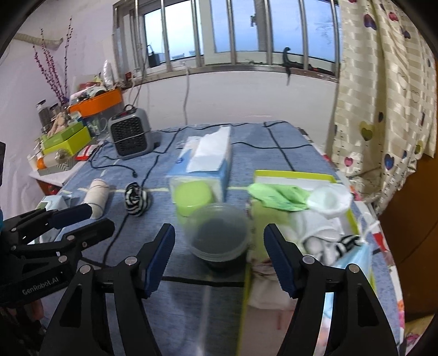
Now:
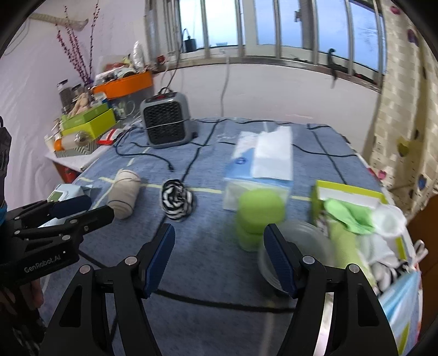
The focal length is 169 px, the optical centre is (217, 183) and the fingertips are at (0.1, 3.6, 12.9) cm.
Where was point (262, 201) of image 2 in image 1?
[191, 190]
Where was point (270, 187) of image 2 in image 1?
[202, 179]
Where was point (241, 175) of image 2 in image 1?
[179, 172]
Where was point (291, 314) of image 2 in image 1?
[230, 289]
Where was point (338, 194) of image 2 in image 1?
[279, 180]
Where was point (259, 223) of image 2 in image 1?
[188, 208]
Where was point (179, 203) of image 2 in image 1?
[136, 200]
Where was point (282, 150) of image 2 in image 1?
[218, 148]
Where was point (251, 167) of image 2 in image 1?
[187, 164]
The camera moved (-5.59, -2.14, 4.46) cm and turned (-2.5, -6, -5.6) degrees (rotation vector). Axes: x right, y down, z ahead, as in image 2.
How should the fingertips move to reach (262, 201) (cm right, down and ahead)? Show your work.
In image 1: (191, 190)
Lens distortion: small
Without the rotation = (191, 190) rotated by (2.5, 6, 5.6) degrees = (209, 181)
Parallax in x = 209 - 262 = -53 px
Pixels from centre = 209 - 217 = -8 px
Depth = (focal length * move right - pixels from centre * move ahead) / parallax = (169 * (-5.59) - (-8) * 4.46) / (-53) = (-944.71 - (-35.68)) / (-53) = -909.03 / (-53) = 17.2 cm
Right of the camera = (x - centre x) * depth / focal length = (262 - 217) * 17.2 / 169 = 4.6 cm
Down from the camera = (y - centre y) * depth / focal length = (201 - 183) * 17.2 / 169 = 1.8 cm
From the fingertips = (right, down, depth) - fingertips = (4.6, 1.8, 17.2) - (0.1, 3.6, 12.9) = (4.5, -1.8, 4.3) cm
If I closed now, would that point be between the fingertips? no
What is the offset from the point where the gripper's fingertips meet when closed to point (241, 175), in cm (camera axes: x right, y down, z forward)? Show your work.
In image 1: (179, 172)
Lens distortion: small
Without the rotation = (179, 172) rotated by (2.5, 6, 5.6) degrees = (199, 162)
Parallax in x = 199 - 241 = -42 px
Pixels from centre = 199 - 217 = -18 px
Depth = (focal length * move right - pixels from centre * move ahead) / parallax = (169 * (-5.59) - (-18) * 4.46) / (-42) = (-944.71 - (-80.28)) / (-42) = -864.43 / (-42) = 20.6 cm
Right of the camera = (x - centre x) * depth / focal length = (241 - 217) * 20.6 / 169 = 2.9 cm
Down from the camera = (y - centre y) * depth / focal length = (175 - 183) * 20.6 / 169 = -1.0 cm
From the fingertips = (right, down, depth) - fingertips = (2.9, -1.0, 20.6) - (0.1, 3.6, 12.9) = (2.8, -4.6, 7.7) cm
If I closed now, would that point be between the fingertips? no
